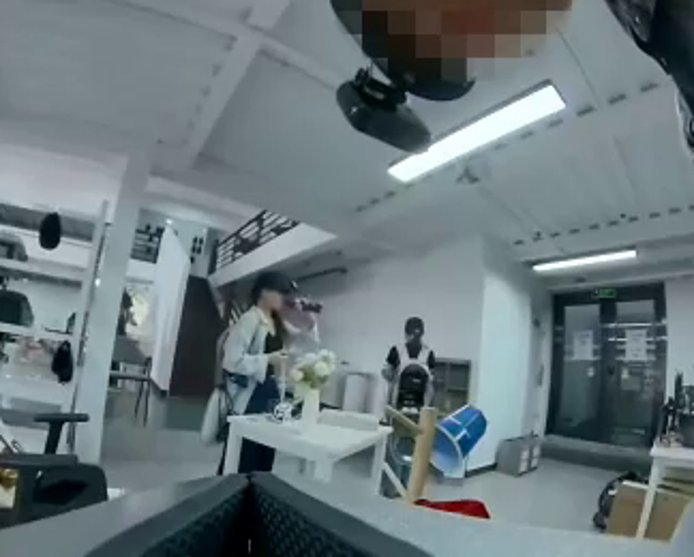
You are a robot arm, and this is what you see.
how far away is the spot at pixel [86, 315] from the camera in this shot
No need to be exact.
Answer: 2.1 m
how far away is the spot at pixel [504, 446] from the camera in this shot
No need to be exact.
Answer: 3.8 m
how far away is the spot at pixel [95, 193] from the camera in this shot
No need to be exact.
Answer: 5.4 m
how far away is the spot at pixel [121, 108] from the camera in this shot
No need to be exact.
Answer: 2.1 m
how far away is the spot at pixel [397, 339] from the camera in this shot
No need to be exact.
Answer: 4.6 m
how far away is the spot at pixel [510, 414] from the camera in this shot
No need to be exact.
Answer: 4.2 m
